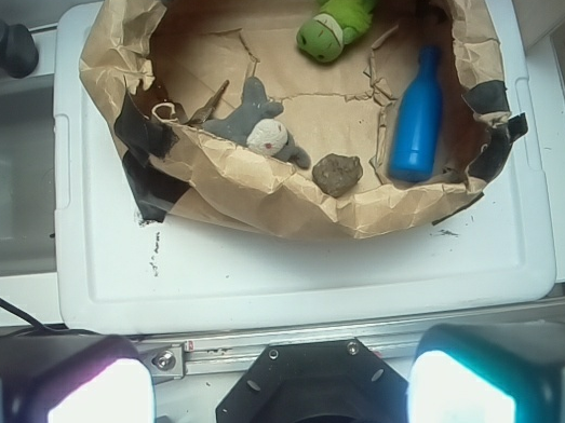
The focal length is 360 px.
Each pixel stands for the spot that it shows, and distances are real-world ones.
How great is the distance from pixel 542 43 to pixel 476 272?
21.3 cm

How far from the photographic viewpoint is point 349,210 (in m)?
0.189

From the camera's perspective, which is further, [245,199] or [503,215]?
[503,215]

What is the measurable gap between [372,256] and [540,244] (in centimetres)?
13.8

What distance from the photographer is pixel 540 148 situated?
293mm

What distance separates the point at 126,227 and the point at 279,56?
0.186 meters

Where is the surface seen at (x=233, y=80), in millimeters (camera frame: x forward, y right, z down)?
(294, -40, -107)

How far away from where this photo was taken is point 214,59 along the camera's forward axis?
0.295 m

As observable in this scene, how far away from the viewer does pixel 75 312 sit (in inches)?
10.56

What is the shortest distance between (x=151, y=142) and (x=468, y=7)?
0.621ft

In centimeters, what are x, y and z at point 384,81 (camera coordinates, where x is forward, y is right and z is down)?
(29.1, 8.2, -10.5)

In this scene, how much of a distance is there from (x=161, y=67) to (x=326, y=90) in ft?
0.453

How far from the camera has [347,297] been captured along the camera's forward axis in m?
0.272

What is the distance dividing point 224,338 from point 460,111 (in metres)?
0.254

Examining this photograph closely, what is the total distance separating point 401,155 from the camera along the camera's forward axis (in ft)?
0.865

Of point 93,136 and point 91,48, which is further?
point 93,136

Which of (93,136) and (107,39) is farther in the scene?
(93,136)

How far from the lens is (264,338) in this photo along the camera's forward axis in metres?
0.270

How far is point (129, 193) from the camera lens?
28.2 centimetres

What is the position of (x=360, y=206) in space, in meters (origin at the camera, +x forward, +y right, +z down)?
(0.190, 0.041, -0.003)

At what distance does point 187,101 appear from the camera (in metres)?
0.291
